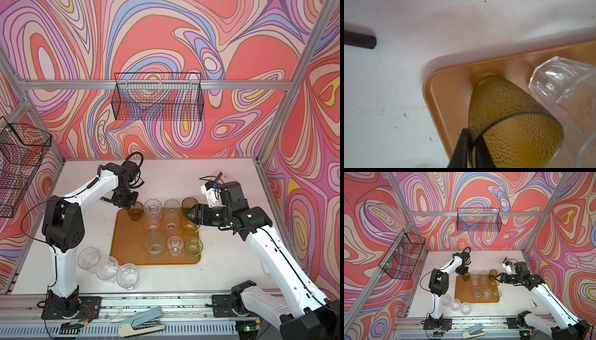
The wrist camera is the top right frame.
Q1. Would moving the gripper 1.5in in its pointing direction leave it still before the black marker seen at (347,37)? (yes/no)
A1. Yes.

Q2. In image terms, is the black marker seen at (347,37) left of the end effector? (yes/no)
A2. Yes.

